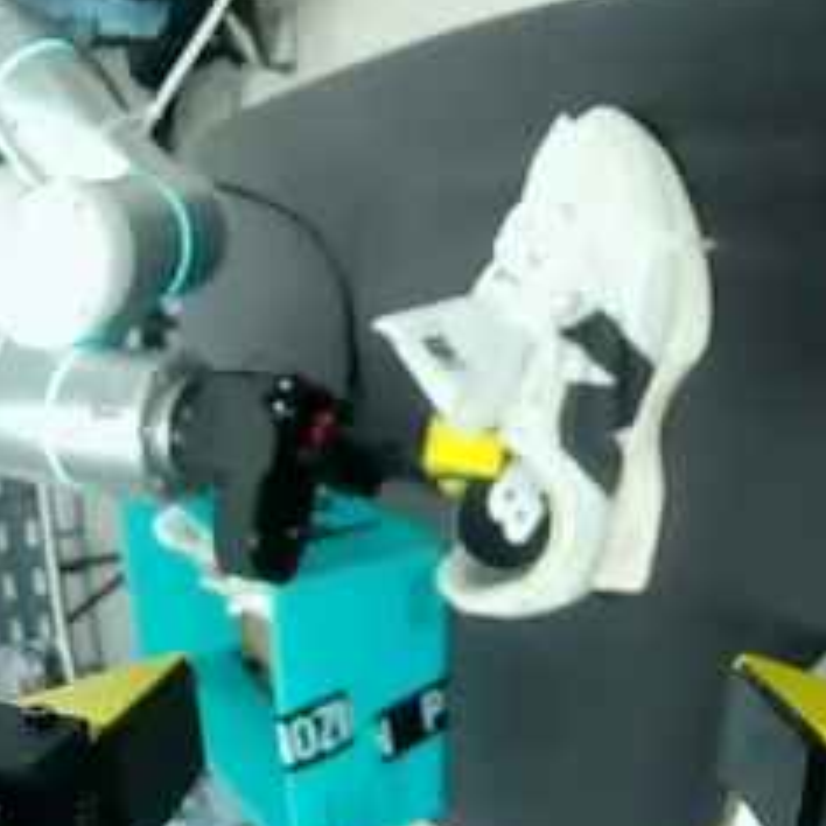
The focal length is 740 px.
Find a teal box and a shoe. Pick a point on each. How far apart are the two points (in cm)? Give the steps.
Teal box: pixel (320, 684), depth ≈ 50.4 cm
Shoe: pixel (600, 281), depth ≈ 38.2 cm
Difference across the image ≈ 32.5 cm
Depth difference = 50.4 − 38.2 = 12.2 cm
Straight-line distance = √(difference across the image² + depth difference²) = √(32.5² + 12.2²) = 34.7 cm
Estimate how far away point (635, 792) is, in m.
0.449
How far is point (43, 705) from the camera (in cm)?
8.4
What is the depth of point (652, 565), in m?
0.432
